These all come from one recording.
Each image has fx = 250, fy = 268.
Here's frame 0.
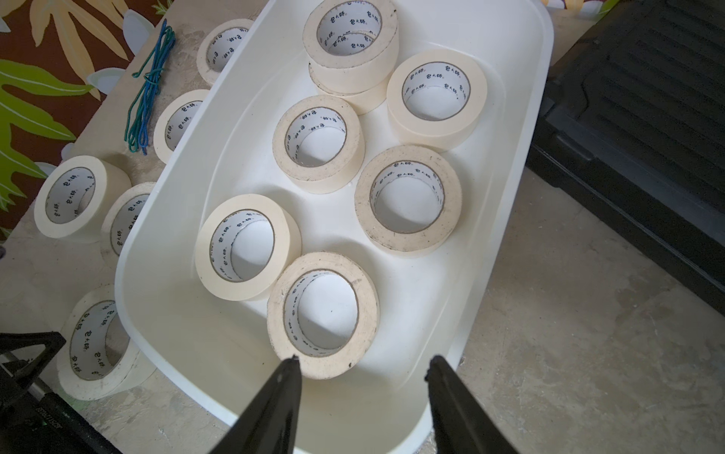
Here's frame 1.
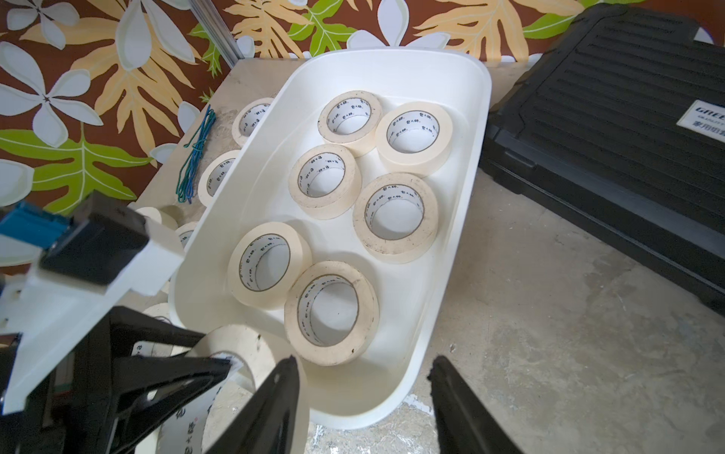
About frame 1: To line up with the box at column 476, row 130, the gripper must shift right.
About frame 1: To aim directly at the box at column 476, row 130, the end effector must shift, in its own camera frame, up.
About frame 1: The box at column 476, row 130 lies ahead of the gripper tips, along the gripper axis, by twenty-six centimetres.
